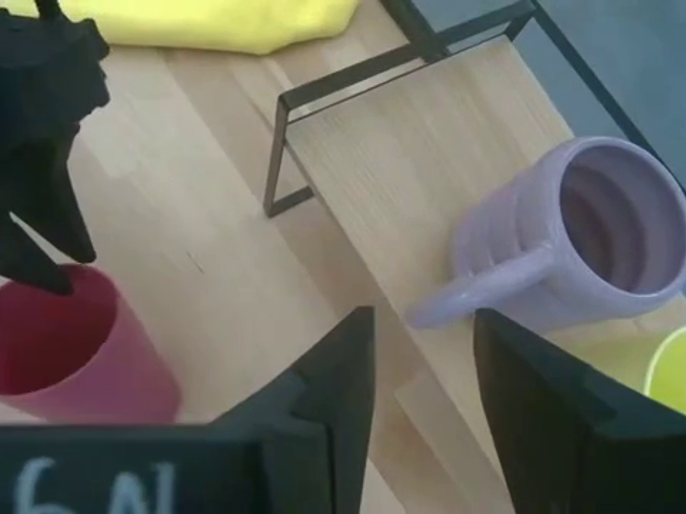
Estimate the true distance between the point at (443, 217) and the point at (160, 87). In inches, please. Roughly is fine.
approximately 12 inches

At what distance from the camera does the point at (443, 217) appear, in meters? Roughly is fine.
approximately 0.28 meters

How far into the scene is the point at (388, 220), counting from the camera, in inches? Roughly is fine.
approximately 11 inches

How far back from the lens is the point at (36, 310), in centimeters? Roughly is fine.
approximately 28 centimeters

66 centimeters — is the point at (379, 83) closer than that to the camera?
yes

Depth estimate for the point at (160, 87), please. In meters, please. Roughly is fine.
approximately 0.43 meters

